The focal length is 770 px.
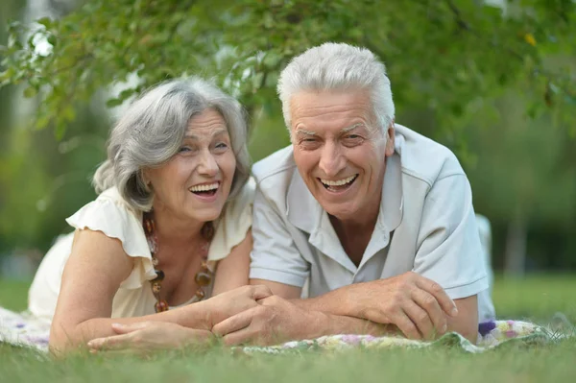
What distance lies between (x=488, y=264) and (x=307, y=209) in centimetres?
276

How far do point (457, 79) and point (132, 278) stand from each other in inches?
118

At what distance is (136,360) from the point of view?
3018 mm

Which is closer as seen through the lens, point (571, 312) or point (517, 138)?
point (571, 312)

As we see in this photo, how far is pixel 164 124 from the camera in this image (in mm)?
3920

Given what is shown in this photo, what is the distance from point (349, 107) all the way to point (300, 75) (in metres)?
0.30

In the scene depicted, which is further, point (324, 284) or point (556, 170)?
point (556, 170)

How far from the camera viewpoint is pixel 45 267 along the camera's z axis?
17.9 feet

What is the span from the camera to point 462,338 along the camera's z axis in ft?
10.4

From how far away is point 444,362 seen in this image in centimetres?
265

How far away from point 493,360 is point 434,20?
3.19m

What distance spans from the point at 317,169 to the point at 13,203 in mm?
25189

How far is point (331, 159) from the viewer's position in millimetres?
3648

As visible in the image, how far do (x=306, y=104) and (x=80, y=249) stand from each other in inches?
52.1

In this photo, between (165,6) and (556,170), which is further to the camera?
(556,170)

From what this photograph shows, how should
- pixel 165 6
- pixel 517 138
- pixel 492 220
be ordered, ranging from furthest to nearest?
pixel 492 220 → pixel 517 138 → pixel 165 6

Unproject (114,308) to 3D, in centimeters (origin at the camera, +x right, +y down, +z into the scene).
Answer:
(-96, 65, 428)

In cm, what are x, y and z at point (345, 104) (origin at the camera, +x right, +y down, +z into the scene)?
(27, -42, 367)

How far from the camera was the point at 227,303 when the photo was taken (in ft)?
11.8

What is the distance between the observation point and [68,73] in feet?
17.0

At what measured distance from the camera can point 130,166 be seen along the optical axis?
400cm

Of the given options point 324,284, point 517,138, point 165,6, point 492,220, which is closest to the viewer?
point 324,284

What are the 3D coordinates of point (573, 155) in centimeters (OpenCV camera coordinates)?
(927, -115, 2495)
